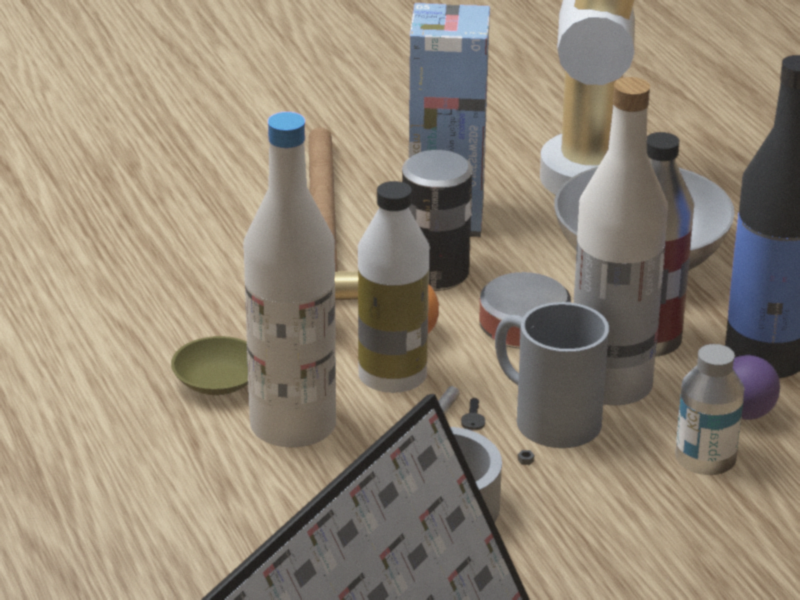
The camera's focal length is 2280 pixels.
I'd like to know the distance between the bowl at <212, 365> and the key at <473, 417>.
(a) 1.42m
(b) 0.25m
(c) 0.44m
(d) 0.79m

b

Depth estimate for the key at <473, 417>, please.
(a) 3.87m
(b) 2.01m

b

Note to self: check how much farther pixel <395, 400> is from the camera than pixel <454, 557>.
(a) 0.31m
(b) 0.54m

a

